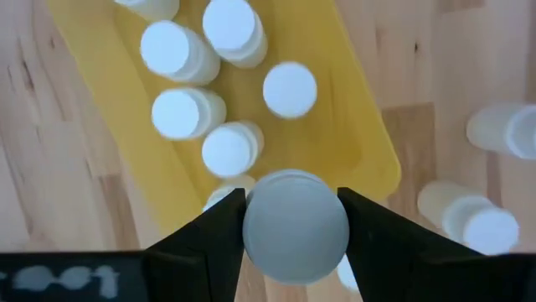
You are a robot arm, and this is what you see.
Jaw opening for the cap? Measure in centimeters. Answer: 3.5 cm
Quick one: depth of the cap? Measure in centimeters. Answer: 8.8 cm
